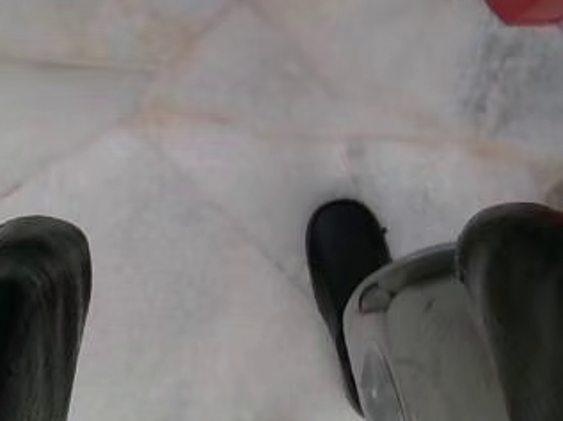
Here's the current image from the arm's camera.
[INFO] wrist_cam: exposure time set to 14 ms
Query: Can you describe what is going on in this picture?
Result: The camera looks down at a pale, veined stone surface, with dark gripper fingers at the left and right edges. A shiny metal object with a black handle-like part is near the right finger, partly hidden by it. A bit of something red shows in the top right corner.
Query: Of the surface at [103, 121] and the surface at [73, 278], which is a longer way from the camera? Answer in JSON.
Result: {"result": "surface at [103, 121]"}
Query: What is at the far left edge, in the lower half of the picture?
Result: A gripper finger
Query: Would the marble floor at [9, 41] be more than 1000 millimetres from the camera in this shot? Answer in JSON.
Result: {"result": false}
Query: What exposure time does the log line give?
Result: 14 ms
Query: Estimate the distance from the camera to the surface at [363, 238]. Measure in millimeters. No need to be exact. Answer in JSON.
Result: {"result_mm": 616}
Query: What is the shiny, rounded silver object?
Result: It looks like a piece of metal cookware, such as a pan or pot, though only part of it is visible.
